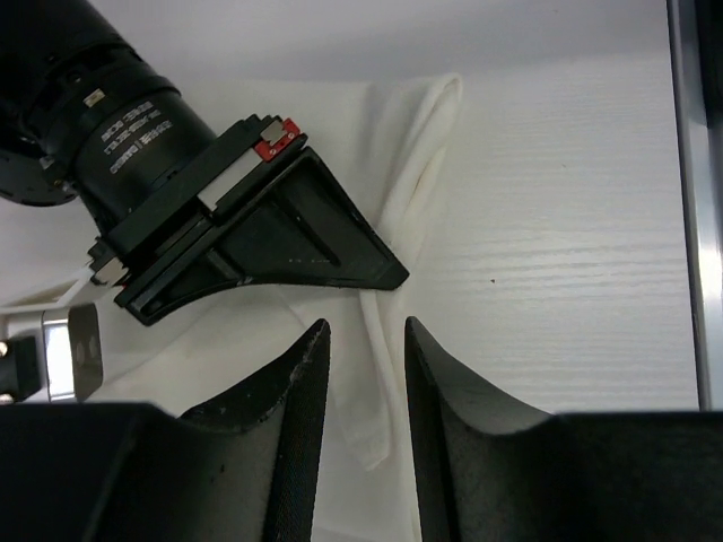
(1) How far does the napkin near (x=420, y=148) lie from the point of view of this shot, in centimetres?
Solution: 24.9
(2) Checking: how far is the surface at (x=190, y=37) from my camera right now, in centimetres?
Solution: 29.0
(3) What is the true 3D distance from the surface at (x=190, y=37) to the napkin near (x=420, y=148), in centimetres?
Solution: 17.6
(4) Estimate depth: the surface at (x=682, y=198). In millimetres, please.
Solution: 218
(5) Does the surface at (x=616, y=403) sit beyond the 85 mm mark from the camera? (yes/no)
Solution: yes
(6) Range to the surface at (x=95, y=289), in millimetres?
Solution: 176
